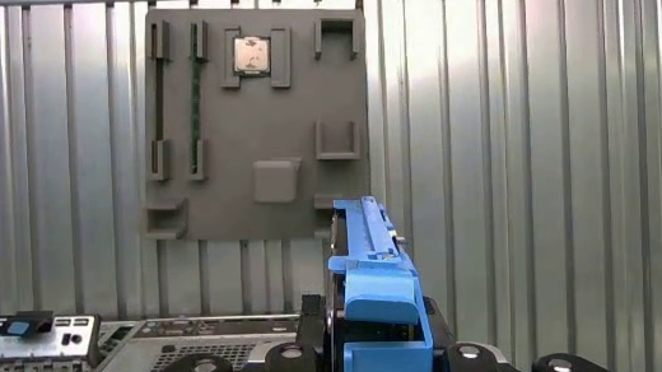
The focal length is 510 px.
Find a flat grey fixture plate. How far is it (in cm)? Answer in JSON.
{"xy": [255, 181], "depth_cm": 34.0}
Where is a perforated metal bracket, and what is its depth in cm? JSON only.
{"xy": [31, 334], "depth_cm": 34.5}
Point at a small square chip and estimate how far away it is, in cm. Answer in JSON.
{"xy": [251, 57], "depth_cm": 46.6}
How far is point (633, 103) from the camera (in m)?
0.50
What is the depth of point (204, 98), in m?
0.47
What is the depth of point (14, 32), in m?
0.48
